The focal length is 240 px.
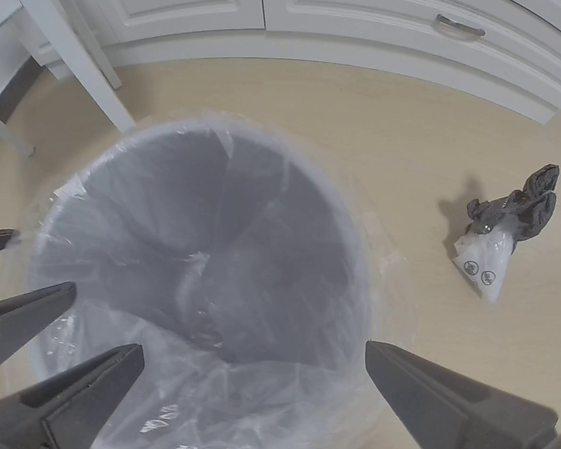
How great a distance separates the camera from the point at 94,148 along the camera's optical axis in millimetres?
455

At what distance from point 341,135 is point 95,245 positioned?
0.432 m

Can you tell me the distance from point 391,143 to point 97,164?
1.540ft

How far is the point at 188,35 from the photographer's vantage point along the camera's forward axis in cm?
47.7

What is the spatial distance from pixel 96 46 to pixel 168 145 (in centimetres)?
55.5

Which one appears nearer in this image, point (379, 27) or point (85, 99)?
point (379, 27)

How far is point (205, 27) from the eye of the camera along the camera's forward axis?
0.453 metres

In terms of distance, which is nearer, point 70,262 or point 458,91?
point 70,262

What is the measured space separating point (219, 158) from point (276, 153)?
5.0 centimetres

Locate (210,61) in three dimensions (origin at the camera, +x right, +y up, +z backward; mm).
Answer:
(-169, 421, -541)

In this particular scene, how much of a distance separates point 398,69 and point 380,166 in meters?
0.289

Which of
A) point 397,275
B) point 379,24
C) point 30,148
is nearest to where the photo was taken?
point 397,275

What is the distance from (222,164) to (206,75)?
1.587ft

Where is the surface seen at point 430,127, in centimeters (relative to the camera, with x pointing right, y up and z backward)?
(31.7, 20.0, -45.7)

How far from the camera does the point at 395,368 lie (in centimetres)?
7.3

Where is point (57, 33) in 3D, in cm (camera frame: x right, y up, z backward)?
(-21.9, 19.9, -14.3)

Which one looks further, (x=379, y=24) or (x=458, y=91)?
(x=458, y=91)

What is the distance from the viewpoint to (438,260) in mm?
365

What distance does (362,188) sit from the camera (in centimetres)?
40.9

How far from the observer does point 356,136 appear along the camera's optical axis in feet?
1.466

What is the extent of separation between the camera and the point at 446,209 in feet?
1.294

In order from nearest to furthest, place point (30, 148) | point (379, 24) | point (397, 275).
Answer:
point (397, 275)
point (379, 24)
point (30, 148)

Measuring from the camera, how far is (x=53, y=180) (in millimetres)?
432
